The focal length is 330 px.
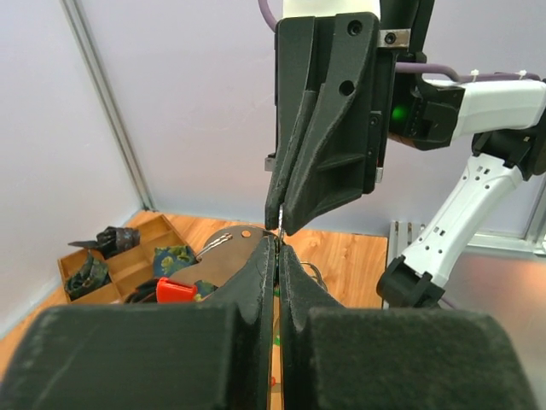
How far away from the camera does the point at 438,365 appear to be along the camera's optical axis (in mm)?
31

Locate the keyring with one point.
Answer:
[175, 290]

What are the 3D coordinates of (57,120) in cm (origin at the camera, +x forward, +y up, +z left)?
(75.0, 19.8, 50.3)

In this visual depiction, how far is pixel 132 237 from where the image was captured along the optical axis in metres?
0.767

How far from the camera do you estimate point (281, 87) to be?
18.1 cm

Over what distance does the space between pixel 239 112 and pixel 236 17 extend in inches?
7.77

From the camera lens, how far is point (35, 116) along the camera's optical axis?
2.309 feet

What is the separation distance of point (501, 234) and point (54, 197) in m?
1.021

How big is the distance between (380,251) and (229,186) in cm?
42.6

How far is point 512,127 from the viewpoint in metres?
0.403

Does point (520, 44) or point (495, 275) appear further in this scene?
point (495, 275)

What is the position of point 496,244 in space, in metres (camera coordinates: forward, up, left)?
(0.722, -0.080, -0.479)

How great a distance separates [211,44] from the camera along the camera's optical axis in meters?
0.716

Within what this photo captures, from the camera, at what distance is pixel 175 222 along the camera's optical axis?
3.034 feet

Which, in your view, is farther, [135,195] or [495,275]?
[135,195]

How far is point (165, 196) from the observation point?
1.012 m

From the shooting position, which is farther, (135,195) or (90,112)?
(135,195)

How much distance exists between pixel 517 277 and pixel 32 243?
3.316 ft
